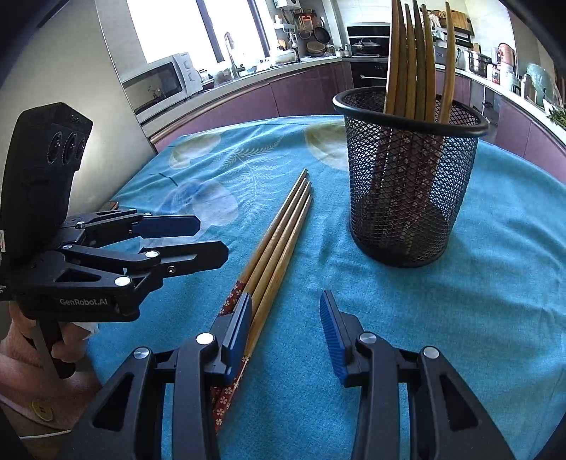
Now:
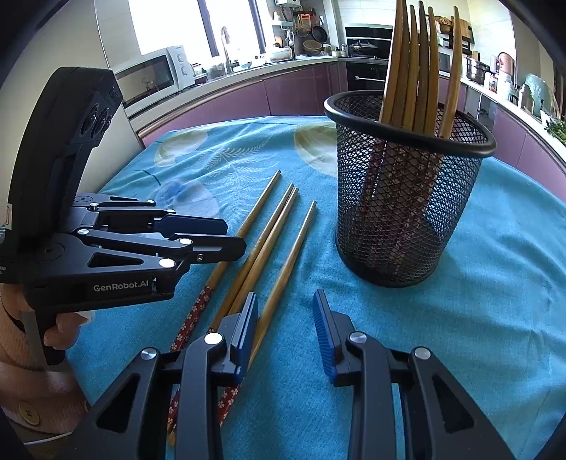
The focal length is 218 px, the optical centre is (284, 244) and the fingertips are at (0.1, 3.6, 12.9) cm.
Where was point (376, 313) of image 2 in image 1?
[391, 292]
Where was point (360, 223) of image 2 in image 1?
[371, 210]
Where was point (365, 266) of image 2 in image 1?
[378, 249]
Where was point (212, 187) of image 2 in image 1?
[229, 185]
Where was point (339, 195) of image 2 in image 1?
[349, 184]
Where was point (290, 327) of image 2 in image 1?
[301, 314]
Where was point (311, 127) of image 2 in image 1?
[321, 126]
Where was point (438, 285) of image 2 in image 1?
[449, 265]
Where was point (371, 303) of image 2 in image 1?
[386, 283]
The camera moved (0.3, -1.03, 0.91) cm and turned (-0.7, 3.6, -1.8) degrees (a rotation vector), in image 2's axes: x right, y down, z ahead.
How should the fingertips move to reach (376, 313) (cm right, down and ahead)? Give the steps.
Same point in image 1: (391, 292)
Lens distortion: significant, but it mostly cancels in the depth
With the camera's turn undone = (391, 292) rotated by (0.7, -3.6, 1.8) degrees = (373, 291)
Shift in y = 291 − 313 = -22 px
Pixels from centre = 291 − 244 = 47 px
Depth = (focal length × move down − pixels from centre × move ahead) / shift = (218 × (-1.03) − 47 × 0.91) / (-22) = (-224.54 − 42.77) / (-22) = -267.31 / (-22) = 12.2 cm
Right of the camera ≈ 5.8 cm
Down from the camera ≈ 4.3 cm
Offset = (right, down, depth) − fingertips = (5.8, 4.3, 12.2) − (0.1, 3.6, 12.9) = (5.7, 0.7, -0.7) cm
Between the fingers? no
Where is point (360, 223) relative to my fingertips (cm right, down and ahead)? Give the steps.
Same point in image 1: (371, 210)
Lens distortion: too large to triangulate
Estimated depth ≈ 11.0 cm
Right of the camera ≈ 4.0 cm
Down from the camera ≈ -1.1 cm
Offset = (right, down, depth) − fingertips = (4.0, -1.1, 11.0) − (0.1, 3.6, 12.9) = (3.9, -4.7, -1.9) cm
Between the fingers? no
